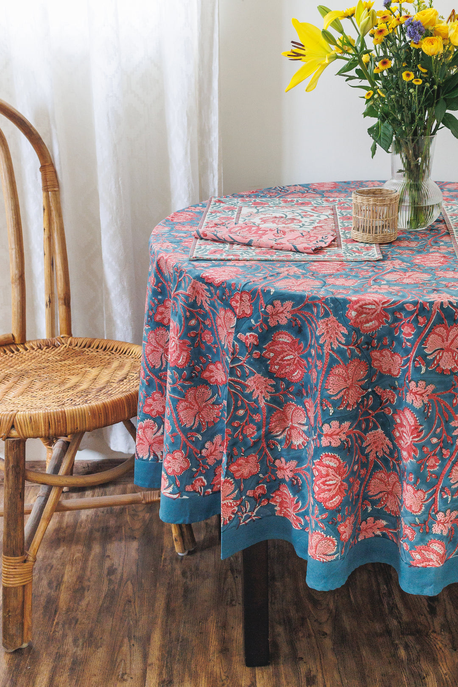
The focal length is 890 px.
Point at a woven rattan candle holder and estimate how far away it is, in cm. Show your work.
Pixel: (375, 215)
Endpoints: (373, 242), (376, 188)
Apparent size = sqrt((376 - 373)^2 + (242 - 188)^2) = 54 px
Real size: about 12.0 cm
Distance = focal length * real size / apparent size = 890 * 12.0 / 54 = 197.8 cm
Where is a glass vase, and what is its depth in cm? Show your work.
Pixel: (414, 182)
Endpoints: (411, 137), (419, 230)
Apparent size = sqrt((419 - 411)^2 + (230 - 137)^2) = 93 px
Real size: about 21.4 cm
Distance = focal length * real size / apparent size = 890 * 21.4 / 93 = 204.8 cm
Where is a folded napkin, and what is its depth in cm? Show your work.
Pixel: (272, 235)
Endpoints: (194, 232), (335, 236)
Apparent size = sqrt((335 - 194)^2 + (236 - 232)^2) = 141 px
Real size: about 32.2 cm
Distance = focal length * real size / apparent size = 890 * 32.2 / 141 = 203.2 cm
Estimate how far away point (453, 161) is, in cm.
269.2
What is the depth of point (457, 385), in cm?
167.3
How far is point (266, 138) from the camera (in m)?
2.729
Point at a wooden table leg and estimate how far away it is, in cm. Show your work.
Pixel: (255, 604)
Endpoints: (255, 544), (257, 665)
Apparent size = sqrt((257 - 255)^2 + (665 - 544)^2) = 121 px
Real size: about 27.3 cm
Distance = focal length * real size / apparent size = 890 * 27.3 / 121 = 200.8 cm
